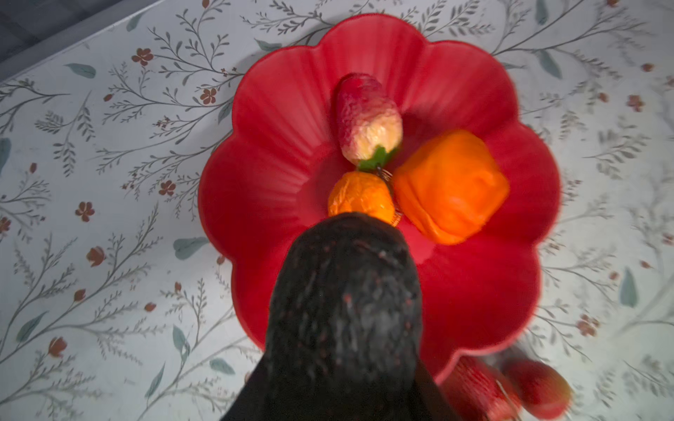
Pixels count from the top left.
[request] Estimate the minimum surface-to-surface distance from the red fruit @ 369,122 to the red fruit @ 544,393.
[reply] 18.0cm.
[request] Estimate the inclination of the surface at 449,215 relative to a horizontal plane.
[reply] 42 deg.
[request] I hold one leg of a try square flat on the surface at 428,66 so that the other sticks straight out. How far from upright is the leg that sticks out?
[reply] 55 deg.
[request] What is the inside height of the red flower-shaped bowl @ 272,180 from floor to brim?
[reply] 4.9cm.
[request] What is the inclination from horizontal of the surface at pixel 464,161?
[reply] 4 deg.
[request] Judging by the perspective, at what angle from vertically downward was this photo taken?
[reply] 7 deg.
